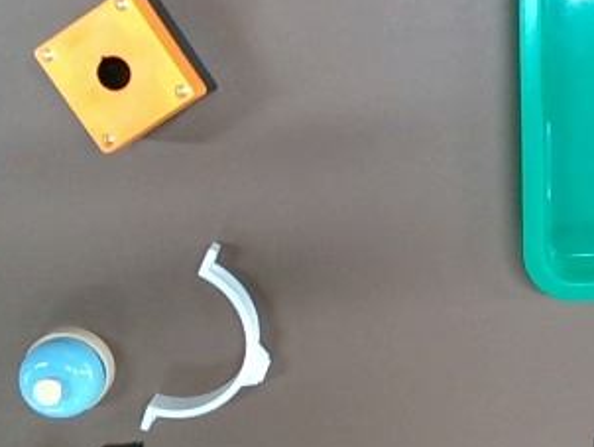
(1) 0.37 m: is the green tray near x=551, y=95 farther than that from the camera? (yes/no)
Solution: yes
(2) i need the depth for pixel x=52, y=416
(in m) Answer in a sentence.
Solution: In camera coordinates, pixel x=52, y=416 has a depth of 0.595 m.
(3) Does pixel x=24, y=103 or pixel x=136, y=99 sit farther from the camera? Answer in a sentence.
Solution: Between pixel x=24, y=103 and pixel x=136, y=99, the object deeper in the scene is pixel x=24, y=103.
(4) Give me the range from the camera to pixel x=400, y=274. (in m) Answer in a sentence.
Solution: Seen from the camera, pixel x=400, y=274 lies at a depth of 0.564 m.
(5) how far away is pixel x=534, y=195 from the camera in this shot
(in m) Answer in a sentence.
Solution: Along the camera's viewing axis, pixel x=534, y=195 is 0.511 m out.
